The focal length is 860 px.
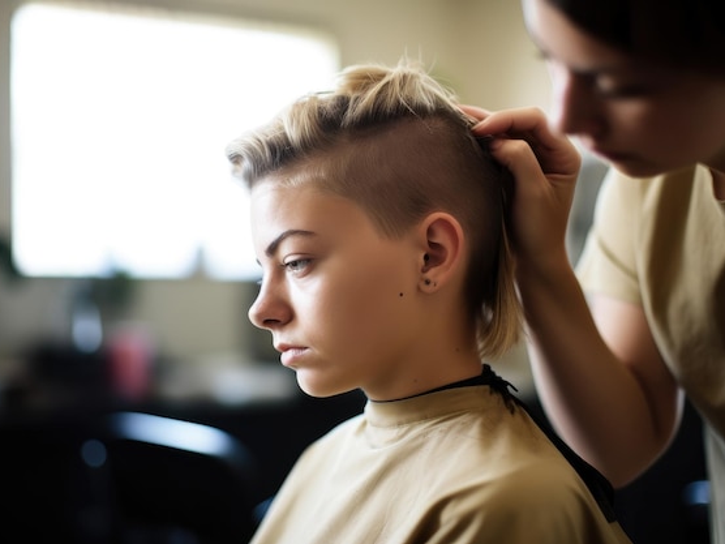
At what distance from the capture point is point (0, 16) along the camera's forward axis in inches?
145

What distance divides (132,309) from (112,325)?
13 centimetres

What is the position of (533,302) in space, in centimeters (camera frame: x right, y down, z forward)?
(22, 4, 108)

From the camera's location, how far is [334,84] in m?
1.06

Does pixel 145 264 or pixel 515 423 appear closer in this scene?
pixel 515 423

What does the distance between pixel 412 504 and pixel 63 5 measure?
3.47m

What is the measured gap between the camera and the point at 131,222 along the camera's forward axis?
12.9 ft

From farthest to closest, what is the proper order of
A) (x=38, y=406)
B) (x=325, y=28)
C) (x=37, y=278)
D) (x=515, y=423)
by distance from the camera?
(x=325, y=28) → (x=37, y=278) → (x=38, y=406) → (x=515, y=423)

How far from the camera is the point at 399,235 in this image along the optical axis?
99cm

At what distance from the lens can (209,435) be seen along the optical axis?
2491 millimetres

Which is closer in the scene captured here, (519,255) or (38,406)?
(519,255)

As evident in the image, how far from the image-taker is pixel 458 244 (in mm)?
1001

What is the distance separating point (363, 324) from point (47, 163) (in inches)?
125

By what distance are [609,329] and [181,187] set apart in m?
3.14

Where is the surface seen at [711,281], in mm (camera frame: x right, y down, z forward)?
(419, 11, 1028)

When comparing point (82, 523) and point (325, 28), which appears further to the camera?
point (325, 28)

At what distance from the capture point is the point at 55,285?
3803 millimetres

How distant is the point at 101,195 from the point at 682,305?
324cm

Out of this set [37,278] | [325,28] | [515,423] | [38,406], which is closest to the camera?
[515,423]

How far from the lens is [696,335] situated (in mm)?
1059

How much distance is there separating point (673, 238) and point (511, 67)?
11.8ft

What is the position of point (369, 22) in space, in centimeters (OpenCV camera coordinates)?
(4, -132, 457)

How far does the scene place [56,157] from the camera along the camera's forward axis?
3.79m
